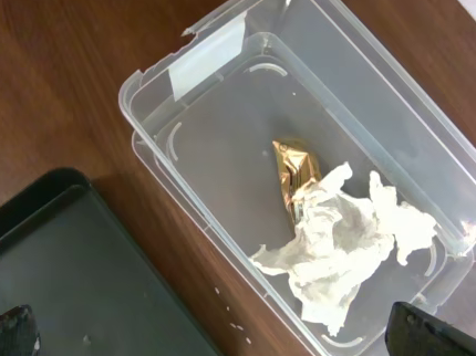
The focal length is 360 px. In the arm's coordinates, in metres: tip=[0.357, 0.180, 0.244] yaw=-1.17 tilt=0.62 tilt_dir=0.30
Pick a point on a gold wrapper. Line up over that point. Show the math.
Gold wrapper: pixel (297, 161)
Where the gripper would land: (196, 272)
Offset right in the image ≈ 0.091 m
Offset up in the image ≈ 0.102 m
Image right, in the arm's axes = (cos(yaw), sin(yaw)) = (cos(-1.17), sin(-1.17)) = (0.390, -0.921)
Image up, in the arm's axes = (-sin(yaw), cos(yaw)) = (0.921, 0.390)
Move = offset right · image right + offset up · image up = 0.091 · (0.390, -0.921) + 0.102 · (0.921, 0.390) = (0.129, -0.044) m
Goal = tip + move = (0.357, 0.180) + (0.129, -0.044) = (0.486, 0.136) m
Length of the move = √(0.129² + (-0.044)²) = 0.136 m
Already lined up (within 0.02 m)? 0.136 ≥ 0.02, so no
